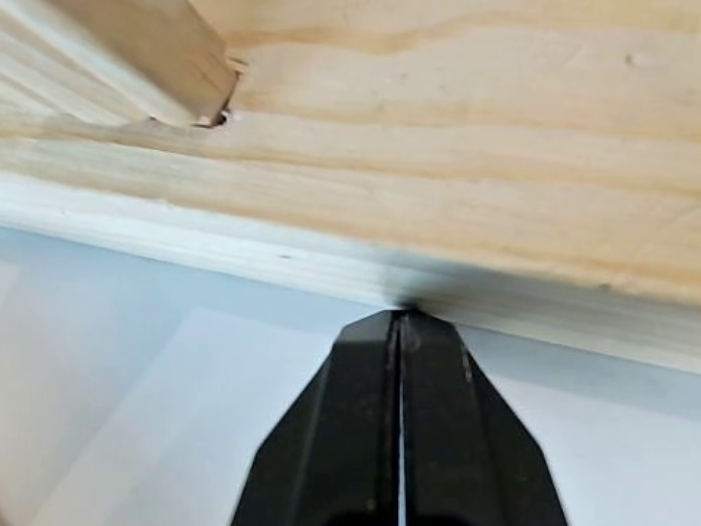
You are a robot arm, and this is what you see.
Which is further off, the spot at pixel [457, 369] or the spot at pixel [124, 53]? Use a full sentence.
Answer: Given the spot at pixel [457, 369] and the spot at pixel [124, 53], the farther one from the lens is the spot at pixel [124, 53].
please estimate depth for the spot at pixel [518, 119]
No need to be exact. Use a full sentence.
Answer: The z-distance from the camera to the spot at pixel [518, 119] is 8 centimetres.
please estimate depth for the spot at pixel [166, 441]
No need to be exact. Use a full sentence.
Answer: The spot at pixel [166, 441] lies at roughly 11 centimetres from the camera.
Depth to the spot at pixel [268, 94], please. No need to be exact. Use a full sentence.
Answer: Measured from the camera, the spot at pixel [268, 94] is 10 centimetres away.
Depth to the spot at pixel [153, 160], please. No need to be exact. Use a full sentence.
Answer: The picture puts the spot at pixel [153, 160] at a depth of 10 centimetres.
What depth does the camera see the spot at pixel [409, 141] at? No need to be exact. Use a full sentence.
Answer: In this image, the depth of the spot at pixel [409, 141] is roughly 8 centimetres.
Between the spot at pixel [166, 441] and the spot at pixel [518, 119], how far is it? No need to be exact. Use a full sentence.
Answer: The distance of the spot at pixel [518, 119] from the spot at pixel [166, 441] is about 10 centimetres.
